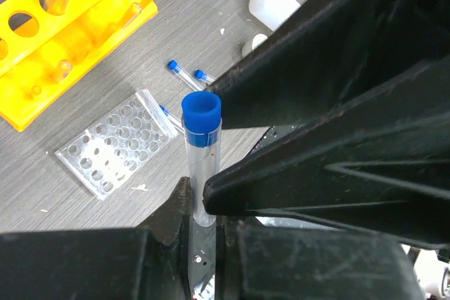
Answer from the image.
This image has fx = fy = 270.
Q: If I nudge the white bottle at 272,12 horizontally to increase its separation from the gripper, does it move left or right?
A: Right
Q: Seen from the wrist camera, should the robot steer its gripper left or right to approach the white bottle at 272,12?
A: Right
